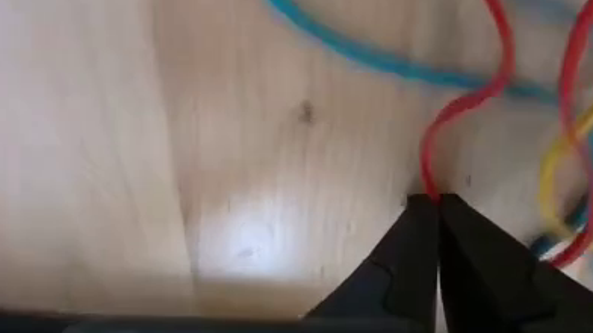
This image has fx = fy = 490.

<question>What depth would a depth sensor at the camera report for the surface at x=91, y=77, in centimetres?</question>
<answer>Roughly 10.1 centimeters</answer>
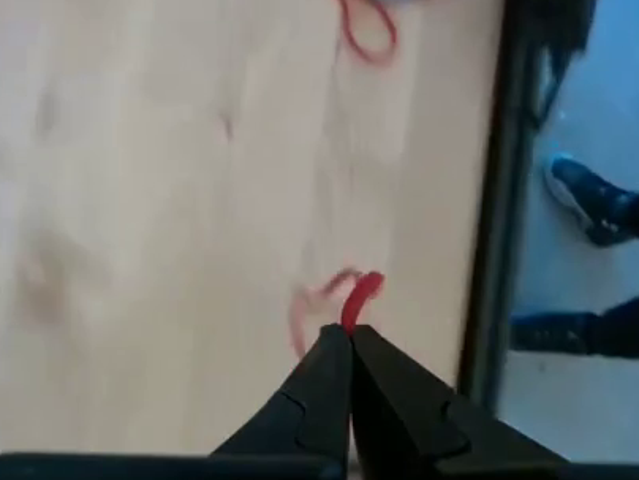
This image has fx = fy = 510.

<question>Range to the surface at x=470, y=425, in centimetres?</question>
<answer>Roughly 6.5 centimeters</answer>
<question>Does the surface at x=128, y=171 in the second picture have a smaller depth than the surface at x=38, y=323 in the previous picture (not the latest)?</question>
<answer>No</answer>
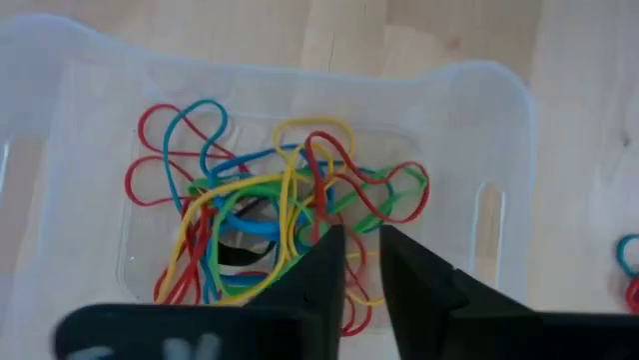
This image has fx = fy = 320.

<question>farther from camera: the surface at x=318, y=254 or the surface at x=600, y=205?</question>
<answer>The surface at x=600, y=205</answer>
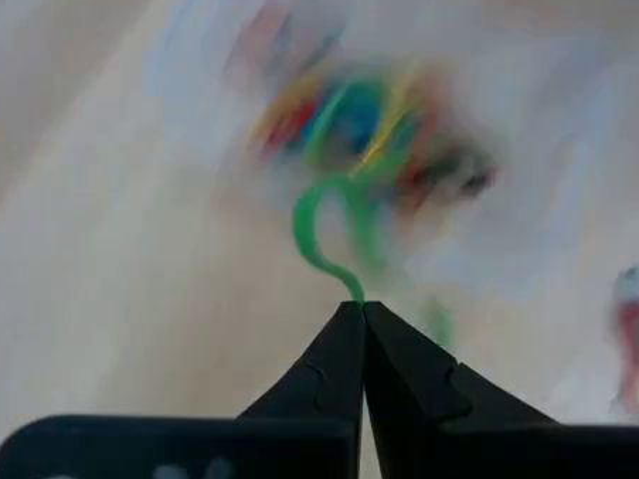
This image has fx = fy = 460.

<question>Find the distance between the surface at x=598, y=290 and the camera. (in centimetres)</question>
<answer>Roughly 30.1 centimeters</answer>
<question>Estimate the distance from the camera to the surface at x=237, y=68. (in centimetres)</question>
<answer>Roughly 26.4 centimeters</answer>
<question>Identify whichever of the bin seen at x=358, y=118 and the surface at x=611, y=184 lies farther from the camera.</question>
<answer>The surface at x=611, y=184</answer>
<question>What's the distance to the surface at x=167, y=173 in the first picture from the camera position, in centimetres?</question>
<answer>Roughly 11.2 centimeters</answer>
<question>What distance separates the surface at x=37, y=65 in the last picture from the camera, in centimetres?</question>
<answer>Roughly 24.1 centimeters</answer>
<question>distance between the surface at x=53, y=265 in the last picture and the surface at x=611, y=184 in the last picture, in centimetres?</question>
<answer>Roughly 34.7 centimeters</answer>
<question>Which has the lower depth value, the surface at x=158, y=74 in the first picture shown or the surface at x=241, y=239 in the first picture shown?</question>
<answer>The surface at x=158, y=74 in the first picture shown</answer>
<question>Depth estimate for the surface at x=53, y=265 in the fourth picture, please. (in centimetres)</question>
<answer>Roughly 23.2 centimeters</answer>
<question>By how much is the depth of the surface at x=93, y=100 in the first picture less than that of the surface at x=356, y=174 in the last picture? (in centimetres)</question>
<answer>16.6 centimeters</answer>
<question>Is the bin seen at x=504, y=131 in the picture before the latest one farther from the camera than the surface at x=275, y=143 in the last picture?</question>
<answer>No</answer>
